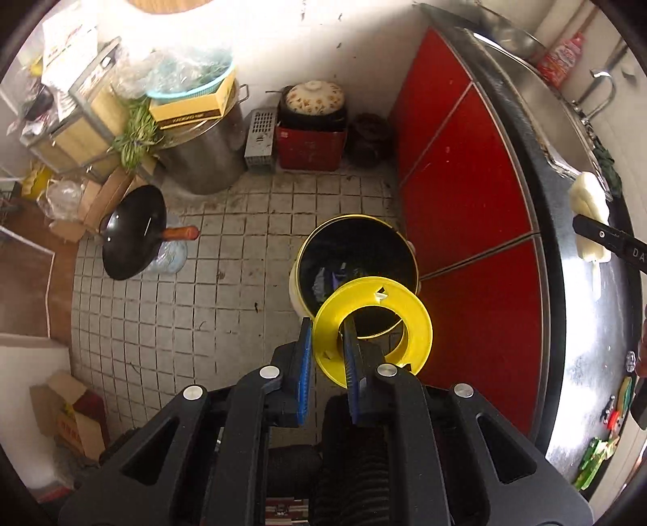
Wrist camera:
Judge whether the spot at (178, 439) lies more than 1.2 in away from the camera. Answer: Yes.
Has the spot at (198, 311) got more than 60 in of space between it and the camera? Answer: No.
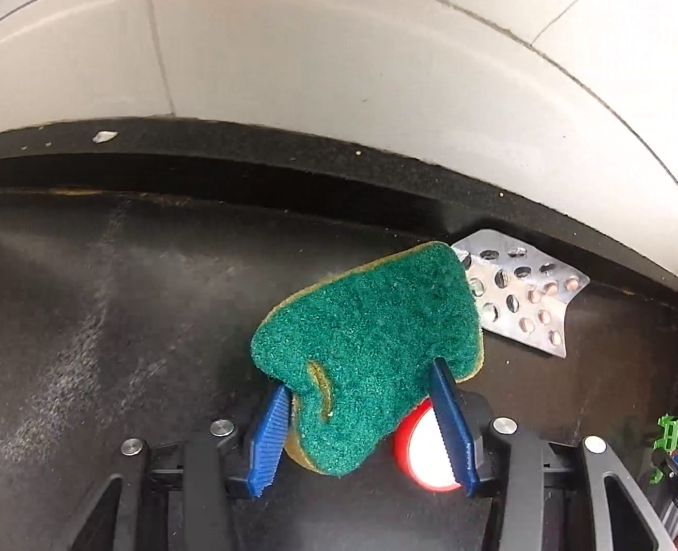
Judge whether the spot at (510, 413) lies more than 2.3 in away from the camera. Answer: Yes.
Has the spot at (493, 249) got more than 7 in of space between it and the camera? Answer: No.
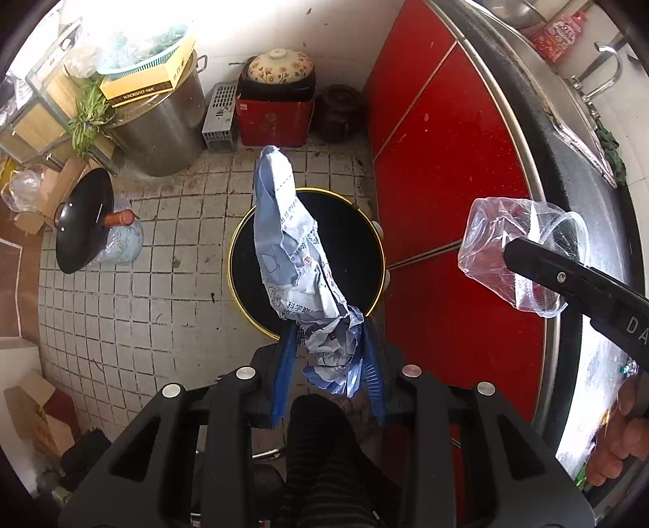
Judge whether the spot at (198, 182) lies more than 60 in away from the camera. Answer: No.
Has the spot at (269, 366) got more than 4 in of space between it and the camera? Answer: No.
